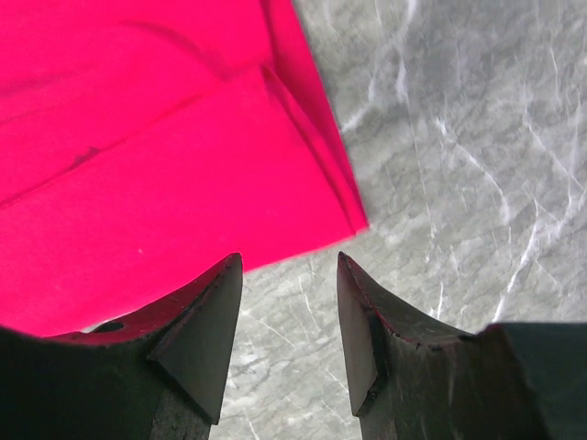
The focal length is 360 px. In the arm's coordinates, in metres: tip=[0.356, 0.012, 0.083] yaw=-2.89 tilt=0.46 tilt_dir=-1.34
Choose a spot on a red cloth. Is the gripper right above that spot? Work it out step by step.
Red cloth: pixel (170, 141)
Where the gripper would land: (292, 200)
Error right in the picture ≈ -0.066 m
Error up in the picture ≈ 0.036 m
Picture right, in the arm's axes = (cos(yaw), sin(yaw)) = (cos(-2.89), sin(-2.89)) = (-0.969, -0.249)
Picture up, in the arm's axes = (-sin(yaw), cos(yaw)) = (0.249, -0.969)
Move = error right × picture right + error up × picture up = -0.066 × (-0.969, -0.249) + 0.036 × (0.249, -0.969) = (0.073, -0.018) m
Target = tip + move = (0.356, 0.012) + (0.073, -0.018) = (0.429, -0.006) m
Distance to move = √(0.073² + (-0.018)²) = 0.075 m
Lined up (within 0.02 m)? 0.075 ≥ 0.02, so no
